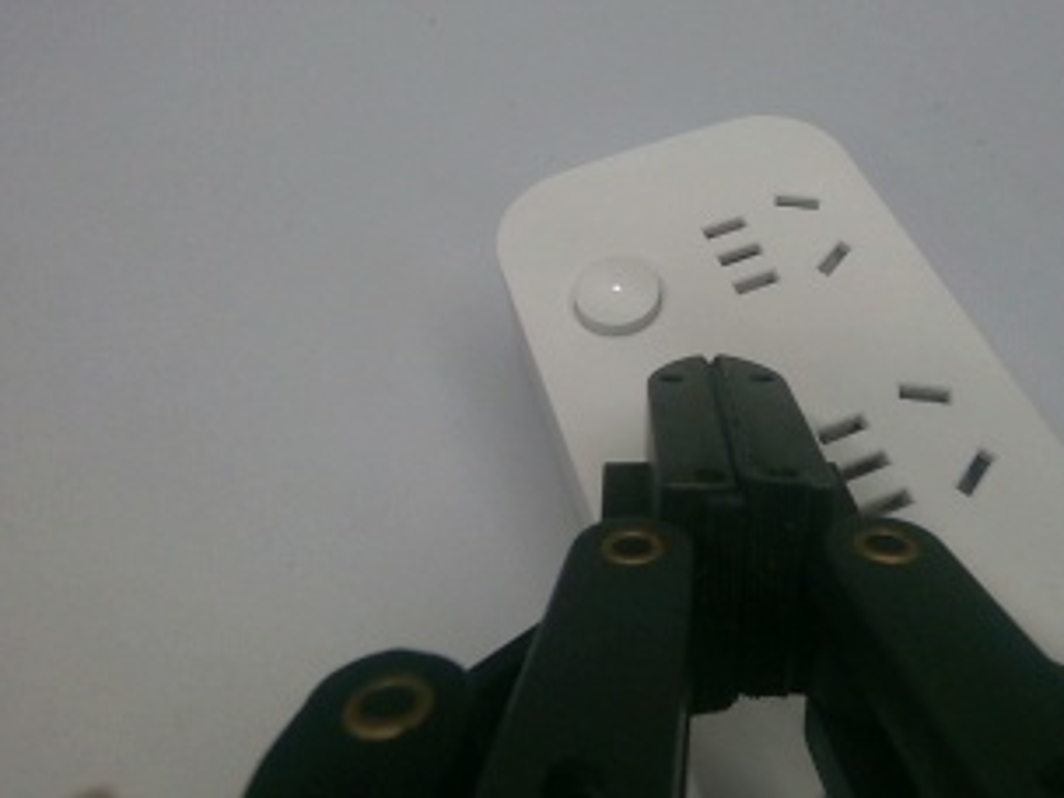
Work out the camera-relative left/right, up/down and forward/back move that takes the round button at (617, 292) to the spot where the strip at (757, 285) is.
25 mm right, 2 mm up and 4 mm forward.
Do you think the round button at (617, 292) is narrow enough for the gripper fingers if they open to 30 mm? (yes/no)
Yes.
